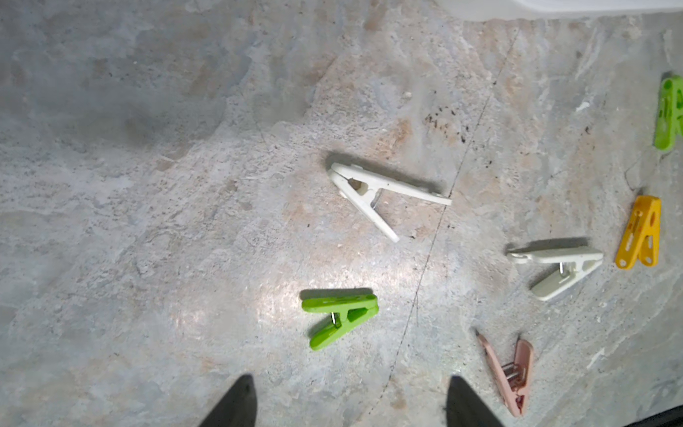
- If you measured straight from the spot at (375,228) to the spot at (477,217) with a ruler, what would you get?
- It comes to 75 millimeters.
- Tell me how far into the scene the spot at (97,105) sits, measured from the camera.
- Somewhere near 164 millimeters.
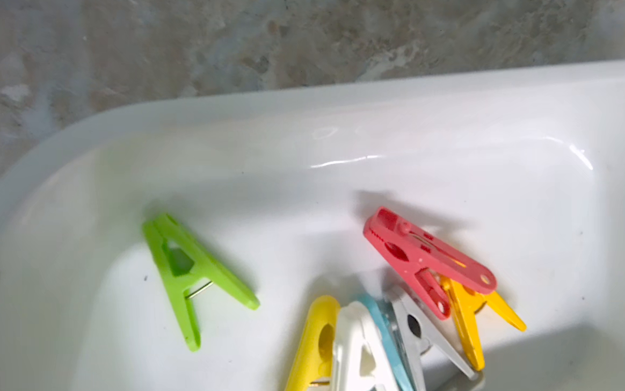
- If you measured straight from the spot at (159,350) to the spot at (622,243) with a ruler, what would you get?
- It comes to 225 millimeters.
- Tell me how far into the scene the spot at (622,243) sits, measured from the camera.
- Somewhere near 173 millimeters.
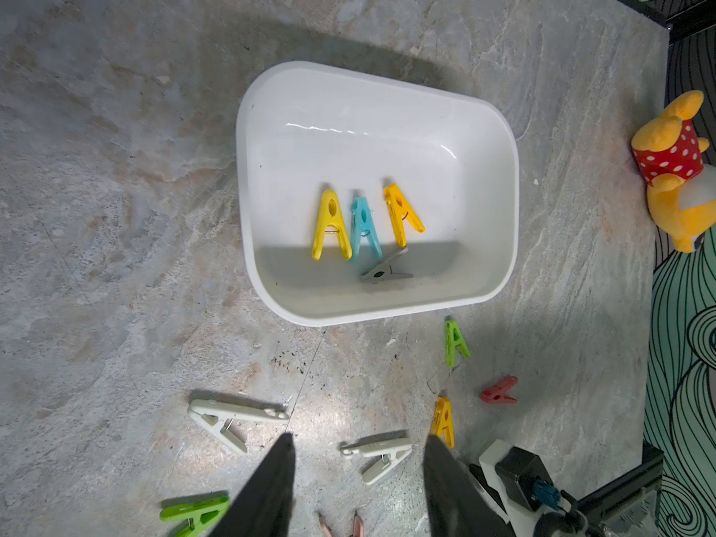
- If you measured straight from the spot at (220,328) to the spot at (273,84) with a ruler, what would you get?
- It comes to 173 millimeters.
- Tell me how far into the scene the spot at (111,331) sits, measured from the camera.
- Somewhere near 215 millimeters.
